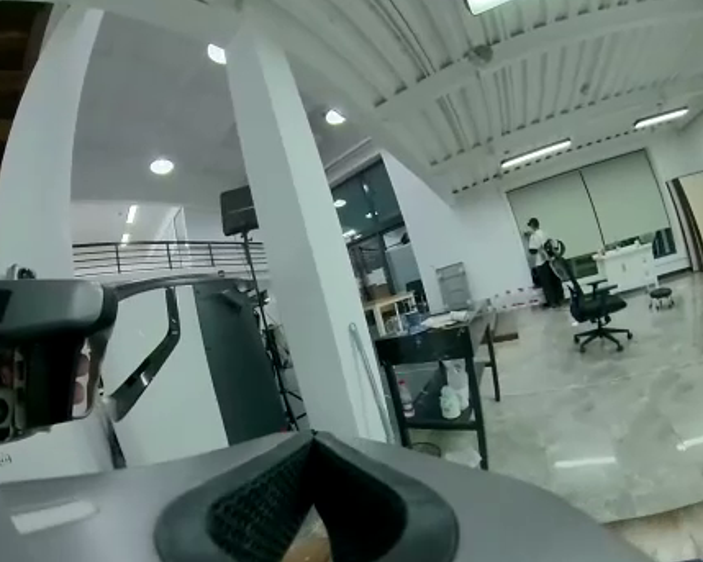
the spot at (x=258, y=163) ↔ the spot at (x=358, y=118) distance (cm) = 164
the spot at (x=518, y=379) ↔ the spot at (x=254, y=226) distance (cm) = 264
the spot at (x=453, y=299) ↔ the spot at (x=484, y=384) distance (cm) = 374
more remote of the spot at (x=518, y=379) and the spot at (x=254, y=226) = spot at (x=518, y=379)
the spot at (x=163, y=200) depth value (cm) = 561
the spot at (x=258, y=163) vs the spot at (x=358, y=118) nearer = spot at (x=258, y=163)
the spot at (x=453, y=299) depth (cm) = 574
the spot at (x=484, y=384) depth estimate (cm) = 221
